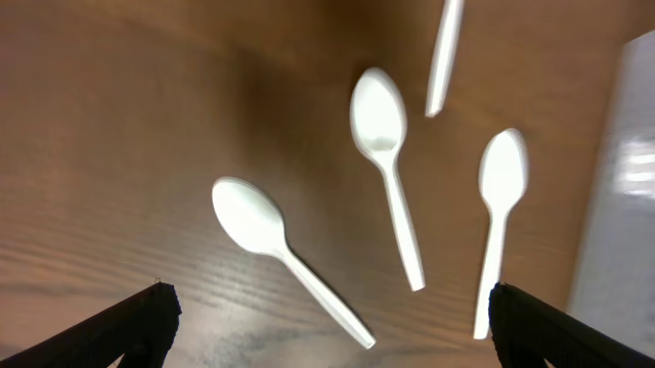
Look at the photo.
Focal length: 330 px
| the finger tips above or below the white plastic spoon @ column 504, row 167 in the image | below |
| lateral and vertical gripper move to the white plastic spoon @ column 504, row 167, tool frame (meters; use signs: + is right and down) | +0.14, +0.03 |
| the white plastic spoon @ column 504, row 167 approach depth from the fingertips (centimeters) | 17 |
